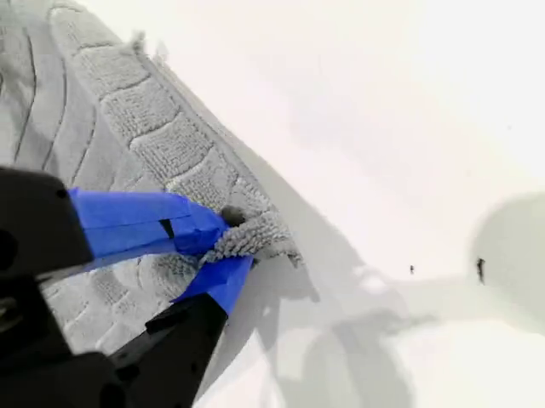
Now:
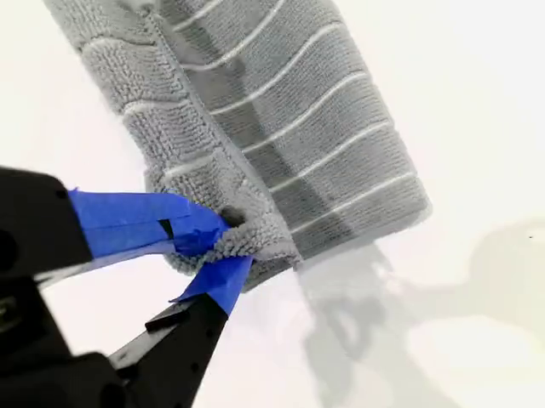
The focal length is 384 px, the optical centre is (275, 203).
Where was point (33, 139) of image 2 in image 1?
out of view
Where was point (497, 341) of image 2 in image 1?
out of view
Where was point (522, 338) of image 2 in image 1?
out of view
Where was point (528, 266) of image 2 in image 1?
out of view
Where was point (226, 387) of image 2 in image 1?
out of view
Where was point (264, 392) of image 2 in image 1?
out of view
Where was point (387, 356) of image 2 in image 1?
out of view
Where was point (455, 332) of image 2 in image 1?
out of view
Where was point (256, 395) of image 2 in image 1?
out of view
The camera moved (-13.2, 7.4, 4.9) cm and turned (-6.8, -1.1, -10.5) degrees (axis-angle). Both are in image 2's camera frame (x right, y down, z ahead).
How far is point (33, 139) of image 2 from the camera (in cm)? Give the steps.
Match in image 1: out of view, so can't triangulate
Depth by eye: about 30.6 cm
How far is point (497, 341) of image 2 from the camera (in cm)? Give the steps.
Match in image 1: out of view, so can't triangulate
Depth by eye: about 18.1 cm
